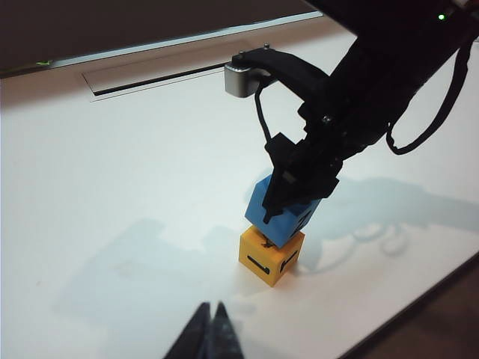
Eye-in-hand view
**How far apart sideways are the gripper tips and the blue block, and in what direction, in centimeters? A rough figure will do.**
4 centimeters to the right

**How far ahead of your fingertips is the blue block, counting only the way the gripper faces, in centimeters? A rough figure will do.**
19 centimeters

